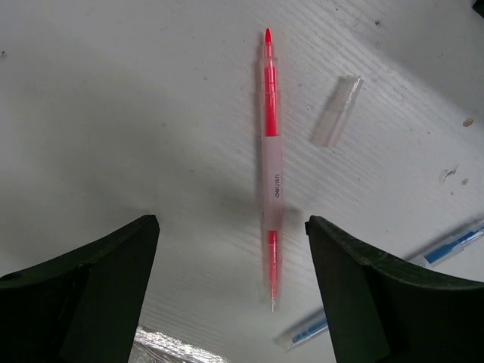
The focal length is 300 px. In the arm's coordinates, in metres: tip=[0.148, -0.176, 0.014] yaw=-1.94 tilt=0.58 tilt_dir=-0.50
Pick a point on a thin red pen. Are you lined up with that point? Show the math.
Thin red pen: at (271, 167)
Where the gripper would land: (231, 212)
Gap right in the picture: about 0.020 m
Gap up in the picture: about 0.025 m
Picture right, in the arm's axes = (cos(yaw), sin(yaw)) = (cos(-1.94), sin(-1.94)) = (-0.361, -0.933)
Picture up, in the arm's axes = (-sin(yaw), cos(yaw)) = (0.933, -0.361)
Move = gap right * picture right + gap up * picture up = 0.020 * (-0.361, -0.933) + 0.025 * (0.933, -0.361) = (0.016, -0.028) m
Target = tip + move = (0.148, -0.176) + (0.016, -0.028) = (0.164, -0.204) m
Distance to move = sqrt(0.016^2 + (-0.028)^2) = 0.032 m
Lined up (within 0.02 m)? 0.032 >= 0.02, so no
